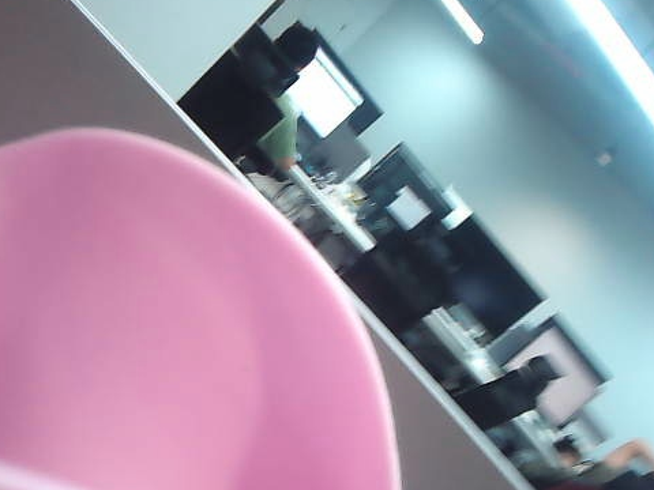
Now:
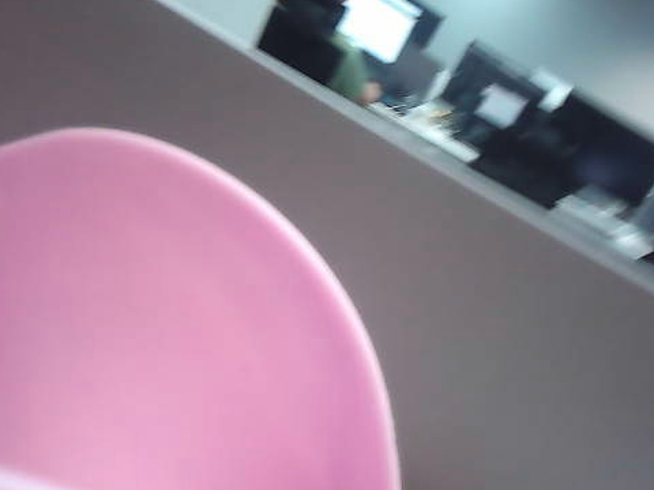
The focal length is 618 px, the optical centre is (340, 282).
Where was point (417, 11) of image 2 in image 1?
[360, 99]
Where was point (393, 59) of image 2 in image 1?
[325, 134]
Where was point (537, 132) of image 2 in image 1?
[431, 242]
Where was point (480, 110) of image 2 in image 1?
[388, 206]
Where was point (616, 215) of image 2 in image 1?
[474, 339]
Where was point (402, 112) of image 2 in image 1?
[319, 185]
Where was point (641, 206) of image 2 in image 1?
[498, 336]
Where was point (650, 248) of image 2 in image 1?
[497, 377]
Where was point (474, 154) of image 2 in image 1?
[371, 244]
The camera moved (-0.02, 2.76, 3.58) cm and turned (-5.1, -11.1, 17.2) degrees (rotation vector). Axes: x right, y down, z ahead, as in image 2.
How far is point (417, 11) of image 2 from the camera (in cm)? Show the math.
Match in image 1: (360, 99)
Lens distortion: small
Without the rotation = (360, 99) rotated by (5.1, 11.1, -17.2) degrees = (416, 18)
Disparity in y = 18 − 11 = 7 px, too small to triangulate
Estimated depth ≈ 357.5 cm
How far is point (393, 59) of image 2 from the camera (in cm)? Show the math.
Match in image 1: (325, 134)
Lens distortion: small
Without the rotation = (325, 134) rotated by (5.1, 11.1, -17.2) degrees = (392, 67)
Disparity in y = 67 − 59 = 8 px, too small to triangulate
Estimated depth ≈ 360.5 cm
